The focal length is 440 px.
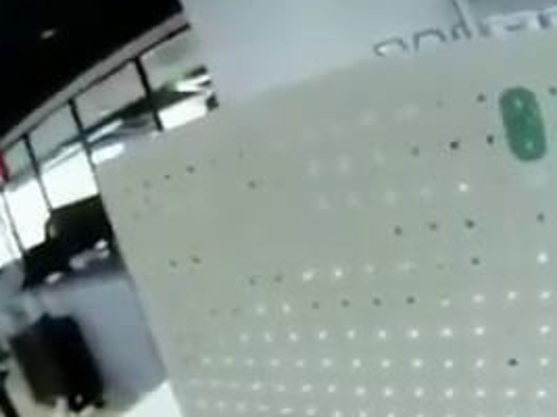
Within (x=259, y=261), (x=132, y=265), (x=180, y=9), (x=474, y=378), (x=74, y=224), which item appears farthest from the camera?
(x=180, y=9)

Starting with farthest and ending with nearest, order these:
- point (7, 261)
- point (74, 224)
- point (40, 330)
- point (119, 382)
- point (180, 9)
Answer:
point (7, 261)
point (180, 9)
point (74, 224)
point (119, 382)
point (40, 330)

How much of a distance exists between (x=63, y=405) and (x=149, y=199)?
8.388 feet

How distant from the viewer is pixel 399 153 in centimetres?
29.2

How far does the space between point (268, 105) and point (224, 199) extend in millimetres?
87

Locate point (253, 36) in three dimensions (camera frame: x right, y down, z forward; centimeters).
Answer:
(-10.9, -115.0, 278.8)

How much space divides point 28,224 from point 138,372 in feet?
10.313

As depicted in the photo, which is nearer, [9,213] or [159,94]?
[159,94]

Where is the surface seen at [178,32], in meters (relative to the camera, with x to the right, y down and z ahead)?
(-0.799, -1.636, 3.735)

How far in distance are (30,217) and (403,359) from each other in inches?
208.07

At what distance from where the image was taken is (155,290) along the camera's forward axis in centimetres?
41.8

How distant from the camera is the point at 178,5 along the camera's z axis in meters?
3.428

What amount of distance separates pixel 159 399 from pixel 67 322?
2.128 m

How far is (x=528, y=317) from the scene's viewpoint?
27.1 centimetres

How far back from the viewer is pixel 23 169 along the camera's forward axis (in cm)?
471.8

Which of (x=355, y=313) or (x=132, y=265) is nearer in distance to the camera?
(x=355, y=313)

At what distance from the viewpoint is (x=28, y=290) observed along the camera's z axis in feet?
8.719

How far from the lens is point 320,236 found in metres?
0.332

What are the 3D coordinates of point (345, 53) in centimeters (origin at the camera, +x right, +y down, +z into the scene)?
(45.1, -99.1, 266.9)

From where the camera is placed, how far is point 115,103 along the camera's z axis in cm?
418.8

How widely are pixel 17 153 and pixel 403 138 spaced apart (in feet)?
17.980

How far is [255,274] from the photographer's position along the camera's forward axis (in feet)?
1.193

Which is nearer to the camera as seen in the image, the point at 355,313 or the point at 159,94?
the point at 355,313
